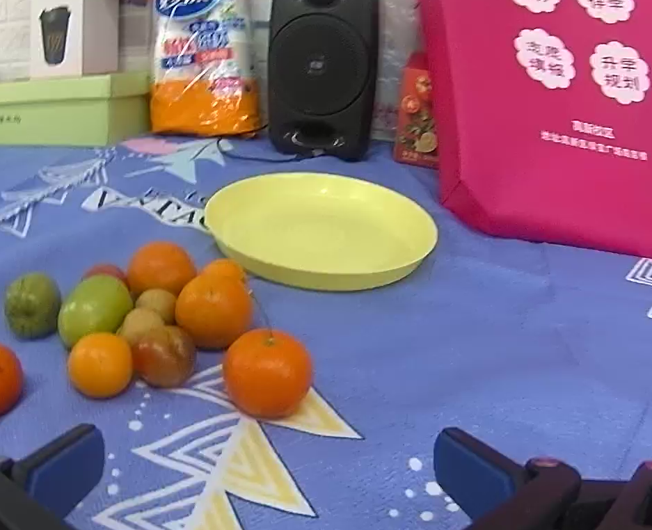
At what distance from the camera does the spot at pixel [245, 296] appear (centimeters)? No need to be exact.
27 centimeters
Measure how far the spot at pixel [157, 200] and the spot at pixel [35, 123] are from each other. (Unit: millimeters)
309 millimeters
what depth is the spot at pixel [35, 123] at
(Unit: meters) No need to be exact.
0.60 meters
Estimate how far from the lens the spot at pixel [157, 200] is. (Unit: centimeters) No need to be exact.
45 centimeters
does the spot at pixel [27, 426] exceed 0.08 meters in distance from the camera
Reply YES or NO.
YES
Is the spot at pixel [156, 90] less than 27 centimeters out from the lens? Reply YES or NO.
NO
